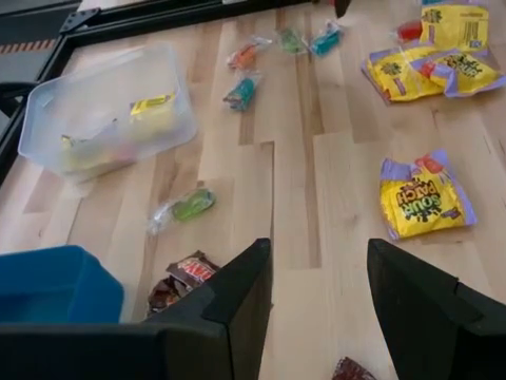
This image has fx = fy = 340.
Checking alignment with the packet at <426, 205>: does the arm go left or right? Right.
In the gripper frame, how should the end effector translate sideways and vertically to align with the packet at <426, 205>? 10.7 cm right and 5.5 cm down.
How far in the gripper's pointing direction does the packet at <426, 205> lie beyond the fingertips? Approximately 17.7 cm.
